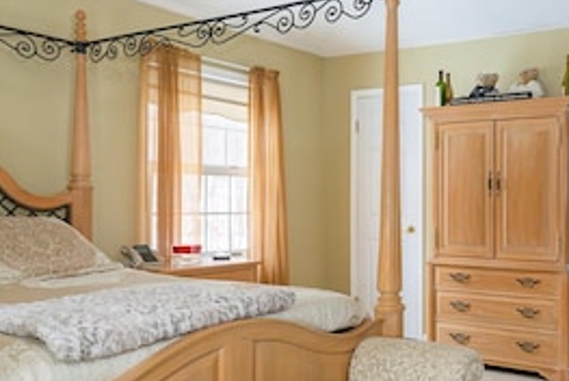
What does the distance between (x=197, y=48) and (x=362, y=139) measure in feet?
5.36

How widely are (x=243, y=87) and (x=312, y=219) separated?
53.8 inches

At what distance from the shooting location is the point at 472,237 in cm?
438

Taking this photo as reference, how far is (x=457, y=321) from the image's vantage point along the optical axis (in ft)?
14.6

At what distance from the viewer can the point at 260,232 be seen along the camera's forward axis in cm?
510

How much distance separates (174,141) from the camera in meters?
4.45

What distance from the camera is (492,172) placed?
428cm

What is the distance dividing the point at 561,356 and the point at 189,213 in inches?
105

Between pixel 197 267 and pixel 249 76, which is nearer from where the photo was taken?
pixel 197 267

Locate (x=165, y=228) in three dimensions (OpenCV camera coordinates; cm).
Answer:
(-73, 25, 439)

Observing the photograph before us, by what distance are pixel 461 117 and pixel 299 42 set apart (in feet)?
5.64

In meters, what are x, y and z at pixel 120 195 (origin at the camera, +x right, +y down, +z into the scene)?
(-1.00, 0.04, 4.35)

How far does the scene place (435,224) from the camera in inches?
181

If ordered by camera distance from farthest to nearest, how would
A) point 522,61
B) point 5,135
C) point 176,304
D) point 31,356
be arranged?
point 522,61 > point 5,135 > point 176,304 > point 31,356

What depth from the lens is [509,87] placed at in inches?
185

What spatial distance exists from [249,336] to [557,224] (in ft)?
8.51

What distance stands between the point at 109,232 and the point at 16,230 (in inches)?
35.2

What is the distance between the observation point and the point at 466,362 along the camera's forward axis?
7.36 feet

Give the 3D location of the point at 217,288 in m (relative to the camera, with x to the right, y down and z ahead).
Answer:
(-0.24, 0.38, 2.55)

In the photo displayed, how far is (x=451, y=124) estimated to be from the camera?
4.50 metres

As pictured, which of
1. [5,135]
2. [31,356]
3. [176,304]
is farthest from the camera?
[5,135]

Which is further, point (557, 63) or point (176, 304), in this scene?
point (557, 63)

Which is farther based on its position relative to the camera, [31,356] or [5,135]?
[5,135]
